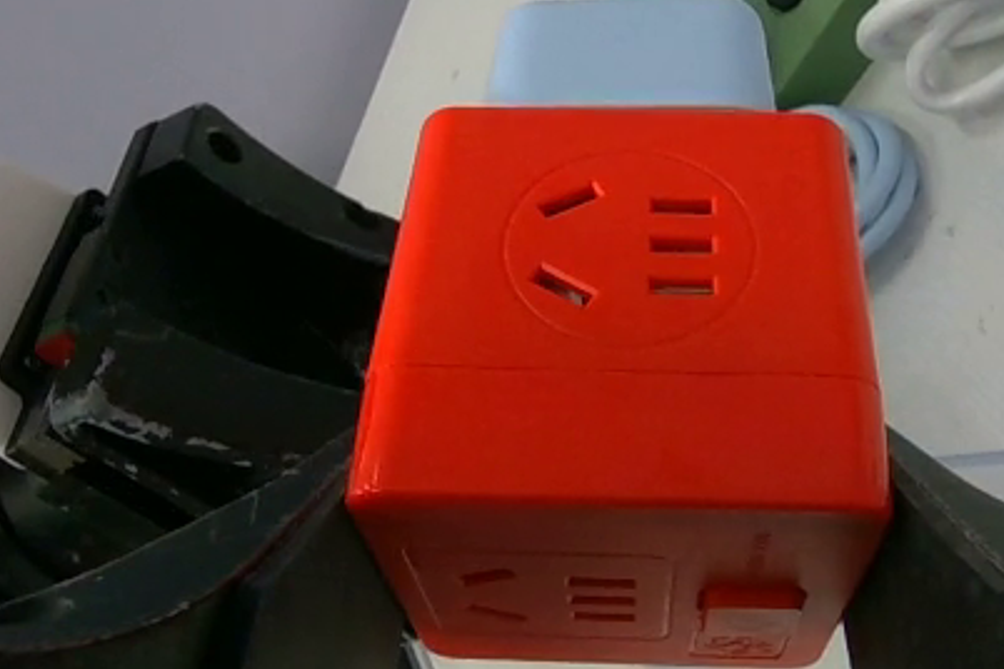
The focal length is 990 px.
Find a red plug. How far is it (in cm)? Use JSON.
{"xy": [623, 453], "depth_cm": 10.7}
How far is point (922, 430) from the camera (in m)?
0.30
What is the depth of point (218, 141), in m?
0.21
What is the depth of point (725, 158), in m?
0.13
